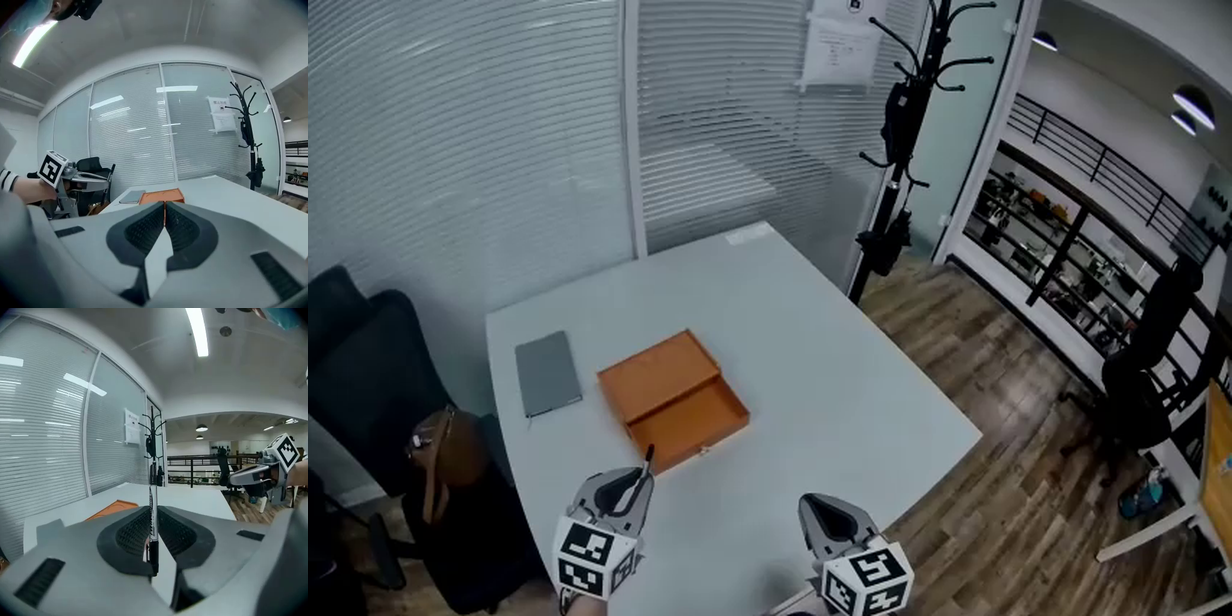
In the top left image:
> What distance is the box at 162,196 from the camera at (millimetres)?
505 mm
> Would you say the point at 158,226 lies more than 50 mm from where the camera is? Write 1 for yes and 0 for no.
1
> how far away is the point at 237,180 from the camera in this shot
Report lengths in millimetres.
859 mm
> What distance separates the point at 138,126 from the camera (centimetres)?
104 cm
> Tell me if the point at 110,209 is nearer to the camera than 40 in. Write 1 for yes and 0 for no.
1
